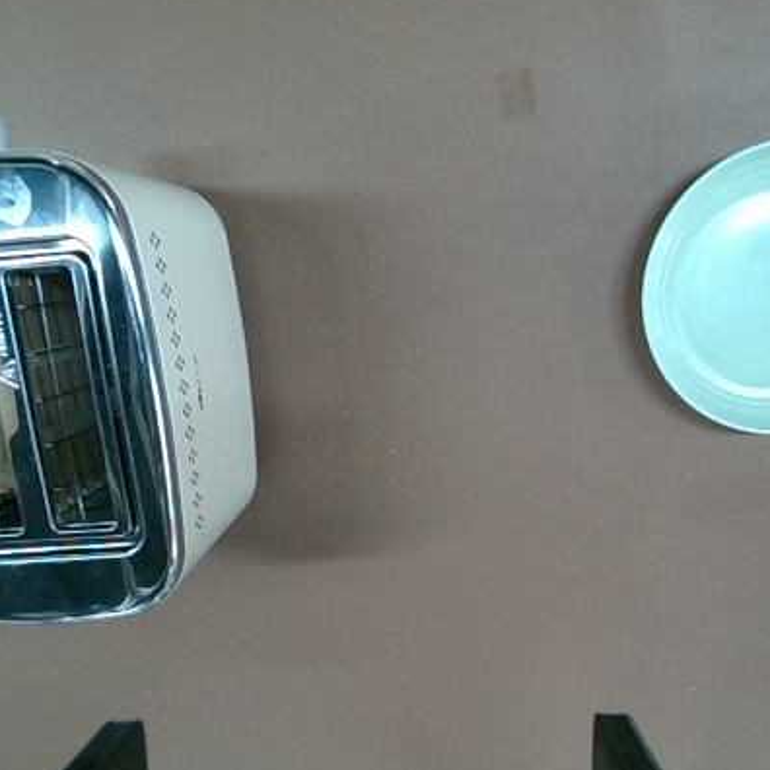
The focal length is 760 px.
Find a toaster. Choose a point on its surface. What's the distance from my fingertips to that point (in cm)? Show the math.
Where the fingertips would meet: pixel (375, 734), depth ≈ 16.4 cm
Toaster: pixel (98, 271), depth ≈ 37.0 cm
Ahead = object depth - fingertip depth = 37.0 - 16.4 = 20.6 cm
Right of the fingertips ≈ -15.0 cm
Down from the fingertips ≈ -15.0 cm
Straight-line distance = √(ahead² + right² + down²) = √(20.6² + (-15.0)² + (-15.0)²) = 29.6 cm
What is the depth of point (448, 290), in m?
0.545
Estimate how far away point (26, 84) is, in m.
0.524
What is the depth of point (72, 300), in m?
0.428
